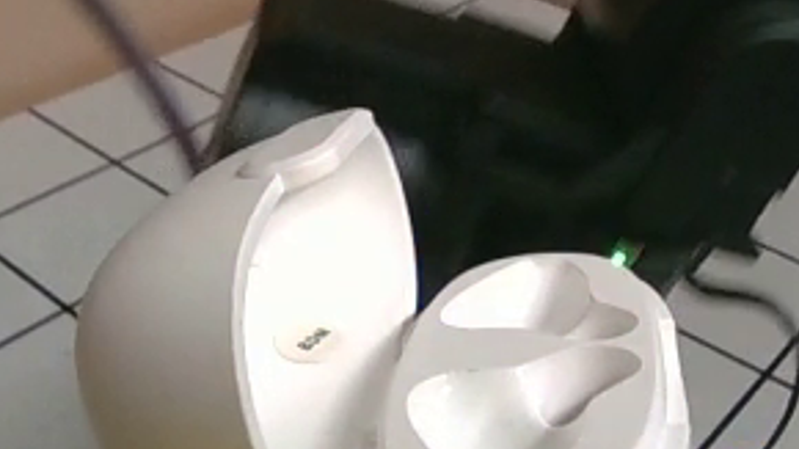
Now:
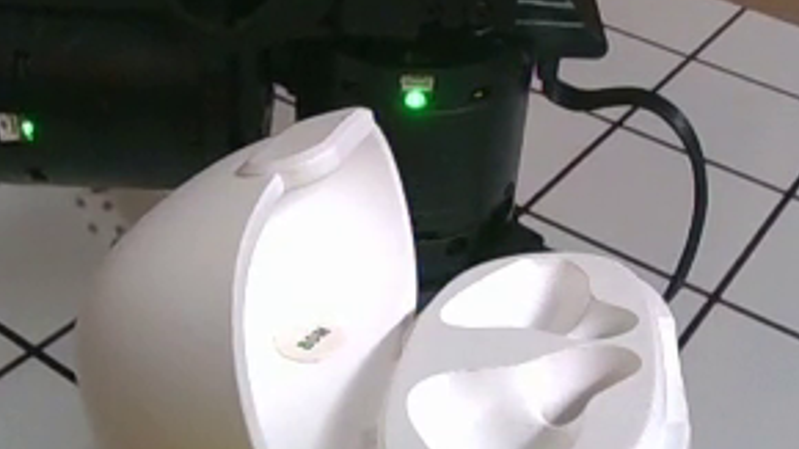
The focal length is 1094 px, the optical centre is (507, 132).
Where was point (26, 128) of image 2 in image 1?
hidden
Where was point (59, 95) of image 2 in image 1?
hidden
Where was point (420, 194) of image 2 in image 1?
hidden
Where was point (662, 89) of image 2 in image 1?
hidden
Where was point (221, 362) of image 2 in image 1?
on the gripper
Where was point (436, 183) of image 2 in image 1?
hidden
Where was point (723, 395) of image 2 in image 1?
out of view
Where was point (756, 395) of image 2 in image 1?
out of view
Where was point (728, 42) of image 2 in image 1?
out of view
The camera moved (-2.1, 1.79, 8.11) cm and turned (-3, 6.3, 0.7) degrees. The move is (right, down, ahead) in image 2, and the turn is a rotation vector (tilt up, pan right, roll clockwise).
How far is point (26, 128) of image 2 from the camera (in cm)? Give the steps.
Match in image 1: hidden, so can't triangulate
Depth by eye: about 23.3 cm
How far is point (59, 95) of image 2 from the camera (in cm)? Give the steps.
Match in image 1: hidden, so can't triangulate
Depth by eye: about 23.1 cm
